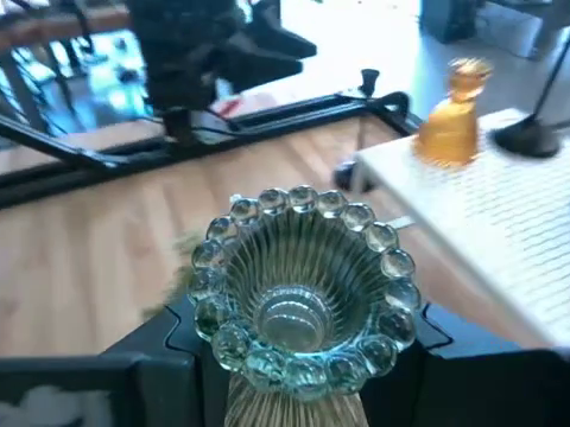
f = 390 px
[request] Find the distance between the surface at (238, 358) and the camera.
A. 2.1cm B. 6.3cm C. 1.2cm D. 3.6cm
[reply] B
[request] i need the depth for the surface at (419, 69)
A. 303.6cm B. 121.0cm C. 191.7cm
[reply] A
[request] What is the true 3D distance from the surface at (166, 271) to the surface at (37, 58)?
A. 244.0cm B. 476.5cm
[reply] A
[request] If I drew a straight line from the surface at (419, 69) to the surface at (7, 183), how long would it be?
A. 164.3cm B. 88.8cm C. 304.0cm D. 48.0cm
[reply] C
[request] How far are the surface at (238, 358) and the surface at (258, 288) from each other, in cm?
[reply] 2.1cm.
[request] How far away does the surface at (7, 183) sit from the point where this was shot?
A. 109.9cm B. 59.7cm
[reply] B
